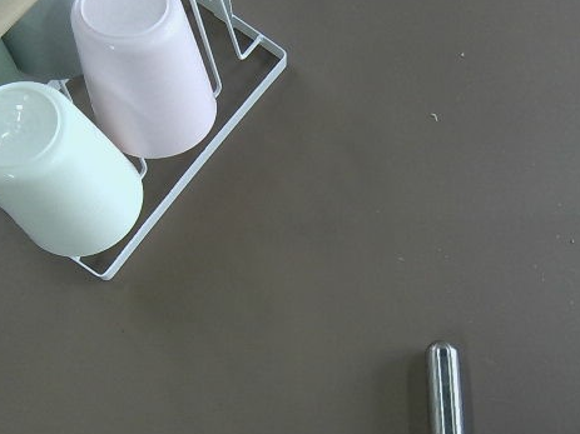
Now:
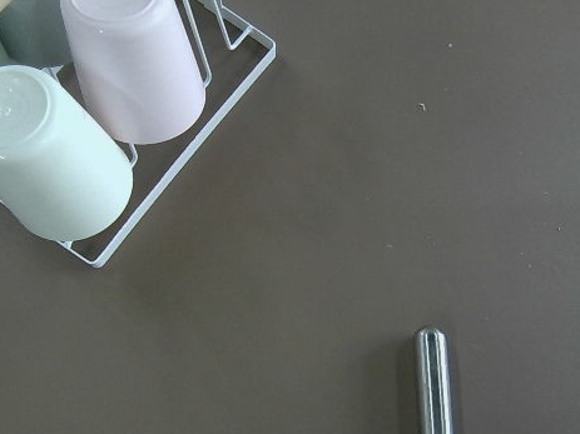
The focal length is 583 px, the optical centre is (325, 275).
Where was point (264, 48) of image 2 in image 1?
[275, 57]
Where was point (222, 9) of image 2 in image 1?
[232, 18]
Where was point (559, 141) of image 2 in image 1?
[573, 153]
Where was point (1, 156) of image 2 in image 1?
[11, 175]
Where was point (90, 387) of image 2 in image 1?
[99, 400]
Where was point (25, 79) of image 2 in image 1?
[35, 96]
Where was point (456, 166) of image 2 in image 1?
[468, 178]
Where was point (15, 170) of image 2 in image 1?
[25, 189]
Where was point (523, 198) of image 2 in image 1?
[536, 210]
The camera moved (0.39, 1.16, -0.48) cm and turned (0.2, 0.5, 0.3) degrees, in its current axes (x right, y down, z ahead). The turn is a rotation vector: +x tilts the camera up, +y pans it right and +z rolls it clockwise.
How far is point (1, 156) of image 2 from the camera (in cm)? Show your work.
Same point in image 1: (11, 175)
Lens distortion: small
With the camera's turn undone = (11, 175) rotated by (-0.2, -0.5, -0.3) degrees = (4, 178)
Parallax in y = 178 - 156 = 22 px
Pixels from centre = 178 - 275 = -97 px
Depth = (focal length × move down - pixels from centre × move ahead) / parallax = (583 × 1.16 - (-97) × (-0.48)) / 22 = (676.28 - 46.56) / 22 = 629.72 / 22 = 28.6 cm
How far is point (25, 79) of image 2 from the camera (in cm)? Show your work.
Same point in image 1: (35, 96)
Lens distortion: small
With the camera's turn undone = (35, 96) rotated by (-0.2, -0.5, -0.3) degrees = (28, 99)
Parallax in y = 99 - 79 = 20 px
Pixels from centre = 99 - 275 = -176 px
Depth = (focal length × move down - pixels from centre × move ahead) / parallax = (583 × 1.16 - (-176) × (-0.48)) / 20 = (676.28 - 84.48) / 20 = 591.8 / 20 = 29.6 cm
